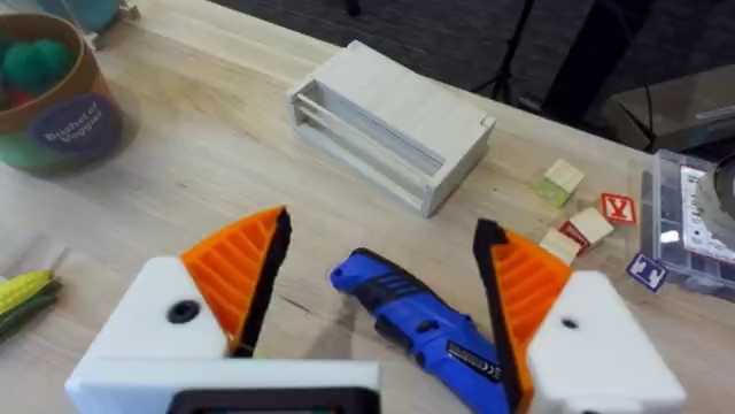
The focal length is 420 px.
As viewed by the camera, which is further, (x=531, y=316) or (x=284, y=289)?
(x=284, y=289)

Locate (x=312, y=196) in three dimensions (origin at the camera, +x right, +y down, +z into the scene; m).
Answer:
(-0.060, -0.005, 0.425)

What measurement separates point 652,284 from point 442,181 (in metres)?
0.195

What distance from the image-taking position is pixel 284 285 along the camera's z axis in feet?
1.227

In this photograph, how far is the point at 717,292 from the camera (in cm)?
37.0

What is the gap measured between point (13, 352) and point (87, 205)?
0.456ft

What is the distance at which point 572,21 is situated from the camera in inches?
79.49

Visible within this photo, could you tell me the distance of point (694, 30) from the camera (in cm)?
200.9

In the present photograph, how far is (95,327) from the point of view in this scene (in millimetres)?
351

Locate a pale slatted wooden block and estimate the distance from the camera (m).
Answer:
(391, 124), 0.405 m

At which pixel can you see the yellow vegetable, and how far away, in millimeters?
(23, 292), 340 millimeters

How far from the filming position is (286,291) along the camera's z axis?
0.371 m

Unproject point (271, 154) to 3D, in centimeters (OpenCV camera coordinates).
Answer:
(-10.8, -4.9, 45.0)

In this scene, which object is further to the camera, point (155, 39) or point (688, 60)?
point (688, 60)

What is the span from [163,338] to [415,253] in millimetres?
287

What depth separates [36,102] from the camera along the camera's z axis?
0.349 m

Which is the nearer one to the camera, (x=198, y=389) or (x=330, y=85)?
(x=198, y=389)

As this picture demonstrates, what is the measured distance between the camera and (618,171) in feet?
1.479
